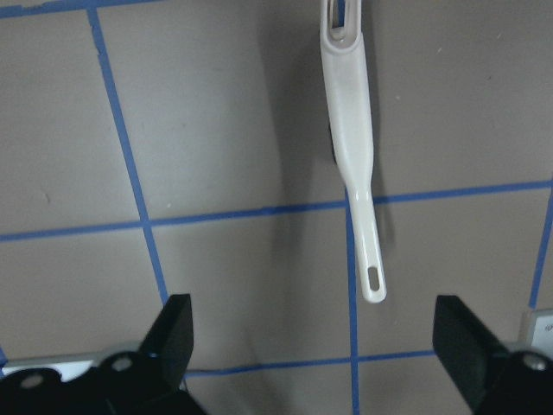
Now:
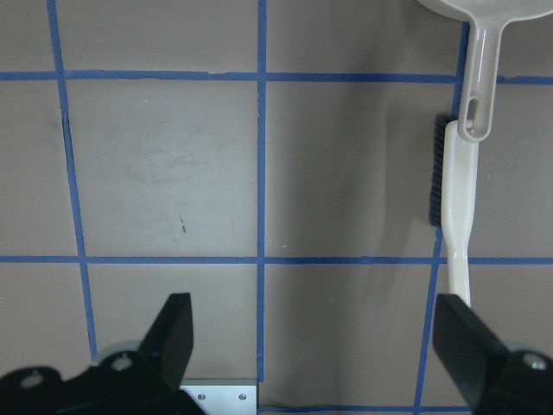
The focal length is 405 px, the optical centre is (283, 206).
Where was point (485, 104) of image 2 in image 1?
[351, 3]
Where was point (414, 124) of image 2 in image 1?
[295, 41]
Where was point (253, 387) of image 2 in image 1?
hidden
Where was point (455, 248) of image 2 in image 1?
[356, 188]
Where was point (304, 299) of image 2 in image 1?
[207, 262]
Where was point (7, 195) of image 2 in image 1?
out of view
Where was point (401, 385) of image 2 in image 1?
[332, 337]
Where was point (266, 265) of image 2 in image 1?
[154, 229]
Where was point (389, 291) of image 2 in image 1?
[300, 243]
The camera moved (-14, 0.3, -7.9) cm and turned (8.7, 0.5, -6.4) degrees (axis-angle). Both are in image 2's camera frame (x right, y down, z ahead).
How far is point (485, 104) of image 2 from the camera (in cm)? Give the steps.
In image 1: (351, 3)
Lens distortion: small
With the camera's turn undone = (351, 3) rotated by (-8.7, -0.5, 6.4) degrees = (361, 83)
Parallax in x = 361 - 485 = -124 px
Pixels from centre = 361 - 283 = 78 px
Depth = (focal length * move right - pixels from centre * move ahead) / parallax = (405 * (-14) - 78 * (-7.9)) / (-124) = (-5670 - (-616.2)) / (-124) = -5053.8 / (-124) = 40.8 cm
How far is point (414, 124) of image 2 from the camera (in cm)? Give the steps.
In image 1: (295, 41)
Lens distortion: small
With the camera's turn undone = (295, 41) rotated by (-8.7, -0.5, 6.4) degrees = (305, 111)
Parallax in x = 305 - 414 = -109 px
Pixels from centre = 305 - 283 = 22 px
Depth = (focal length * move right - pixels from centre * move ahead) / parallax = (405 * (-14) - 22 * (-7.9)) / (-109) = (-5670 - (-173.8)) / (-109) = -5496.2 / (-109) = 50.4 cm
